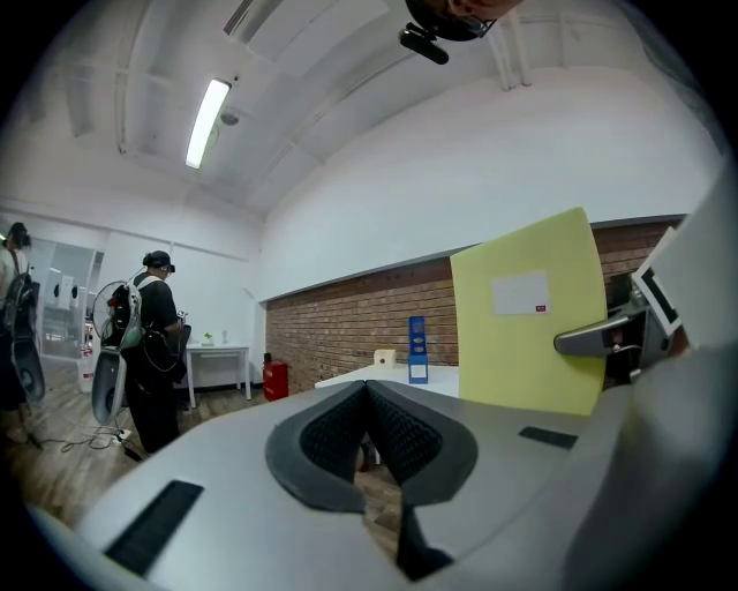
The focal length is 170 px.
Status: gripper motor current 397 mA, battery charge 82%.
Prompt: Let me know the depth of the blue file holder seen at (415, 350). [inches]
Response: It's 36.6 inches away.

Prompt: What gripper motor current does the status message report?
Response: 397 mA

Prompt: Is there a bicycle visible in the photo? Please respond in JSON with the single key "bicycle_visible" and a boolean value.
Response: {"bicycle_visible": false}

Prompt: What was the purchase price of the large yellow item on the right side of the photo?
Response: The price of the yellow item cannot be determined from the photo.

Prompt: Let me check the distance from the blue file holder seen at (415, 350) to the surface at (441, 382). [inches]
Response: Estimated: 10.2 inches.

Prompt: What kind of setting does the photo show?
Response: The photo shows an indoor room with white upper walls, a section of brick wall and a wood-look floor.

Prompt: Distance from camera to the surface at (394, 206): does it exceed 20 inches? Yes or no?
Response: Yes

